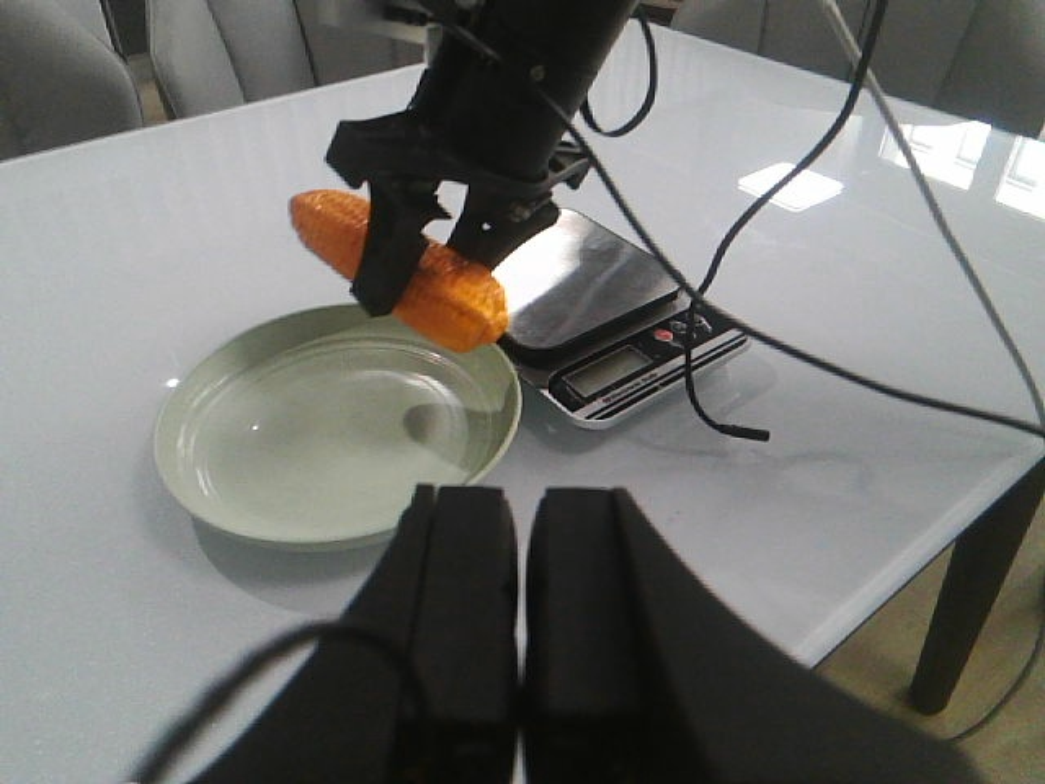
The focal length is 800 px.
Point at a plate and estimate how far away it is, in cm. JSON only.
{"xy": [299, 440], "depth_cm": 45.2}
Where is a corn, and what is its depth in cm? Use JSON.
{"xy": [451, 301], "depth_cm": 38.6}
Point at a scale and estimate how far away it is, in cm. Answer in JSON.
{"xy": [593, 338], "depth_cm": 48.9}
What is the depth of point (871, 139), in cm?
80.1
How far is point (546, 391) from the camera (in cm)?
45.9
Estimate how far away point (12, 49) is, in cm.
92.9
